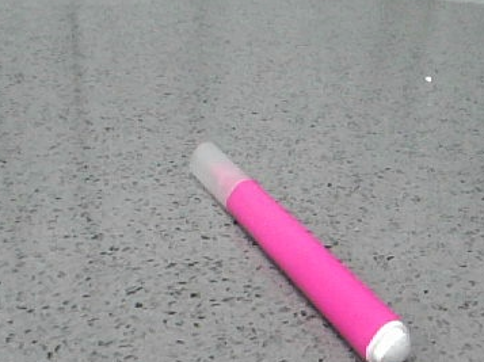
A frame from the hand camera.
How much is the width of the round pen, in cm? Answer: 1.6
